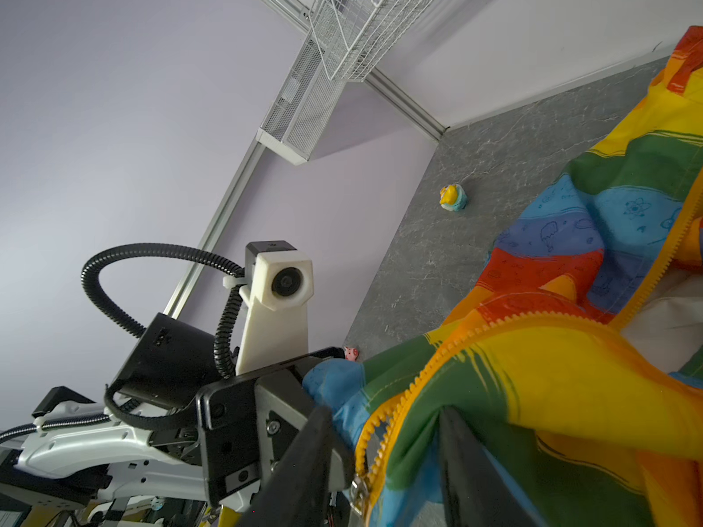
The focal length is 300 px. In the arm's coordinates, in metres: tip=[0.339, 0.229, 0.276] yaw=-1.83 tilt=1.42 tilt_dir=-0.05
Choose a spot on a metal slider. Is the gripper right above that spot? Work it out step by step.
Metal slider: pixel (358, 492)
Going straight down, the gripper lands at: (398, 427)
Error right in the image ≈ -0.052 m
Error up in the image ≈ -0.004 m
Image right, in the arm's axes = (cos(yaw), sin(yaw)) = (cos(-1.83), sin(-1.83)) = (-0.256, -0.967)
Image up, in the arm's axes = (-sin(yaw), cos(yaw)) = (0.967, -0.256)
Move = error right × image right + error up × image up = -0.052 × (-0.256, -0.967) + (-0.004) × (0.967, -0.256) = (0.009, 0.051) m
Goal = tip + move = (0.339, 0.229) + (0.009, 0.051) = (0.348, 0.280) m
Distance to move = √(0.009² + 0.051²) = 0.052 m
Lined up (within 0.02 m)? 0.052 ≥ 0.02, so no
